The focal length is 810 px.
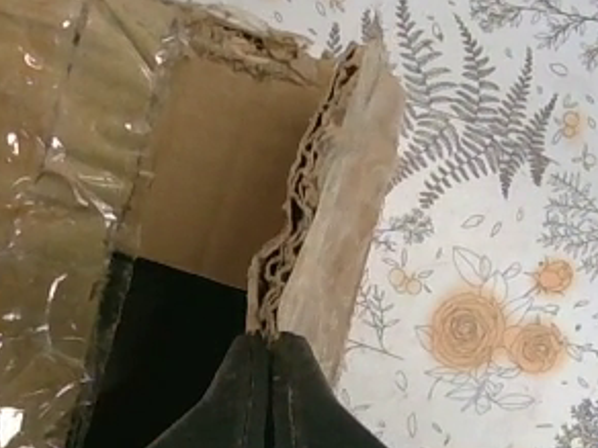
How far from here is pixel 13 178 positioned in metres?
0.17

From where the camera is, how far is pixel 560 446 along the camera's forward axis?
43.7 centimetres

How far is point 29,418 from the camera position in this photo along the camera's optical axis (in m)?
0.17

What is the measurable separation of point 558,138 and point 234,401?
35.7 cm

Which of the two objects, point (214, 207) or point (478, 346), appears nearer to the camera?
point (214, 207)

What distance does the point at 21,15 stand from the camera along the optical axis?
16.6 cm

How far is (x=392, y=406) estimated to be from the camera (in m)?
0.42

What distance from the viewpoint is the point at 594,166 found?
0.43m

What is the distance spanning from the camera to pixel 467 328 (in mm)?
423

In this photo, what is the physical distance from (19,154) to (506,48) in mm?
310

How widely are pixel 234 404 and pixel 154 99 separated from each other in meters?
0.09

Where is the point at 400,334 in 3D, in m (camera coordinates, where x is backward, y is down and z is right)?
(-0.417, 0.057, 0.052)

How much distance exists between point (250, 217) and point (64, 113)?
0.149 feet

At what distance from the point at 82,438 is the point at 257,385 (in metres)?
0.08

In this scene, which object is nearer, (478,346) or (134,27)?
(134,27)

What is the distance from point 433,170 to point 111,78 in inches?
10.59

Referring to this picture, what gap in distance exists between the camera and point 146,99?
17.0 centimetres

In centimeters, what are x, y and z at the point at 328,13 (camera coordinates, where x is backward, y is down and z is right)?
(-40.1, -10.4, 1.4)

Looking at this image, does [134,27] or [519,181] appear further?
[519,181]

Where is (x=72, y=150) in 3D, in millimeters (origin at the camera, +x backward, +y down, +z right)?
(-169, -15, -48)

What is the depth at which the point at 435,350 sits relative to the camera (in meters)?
0.42
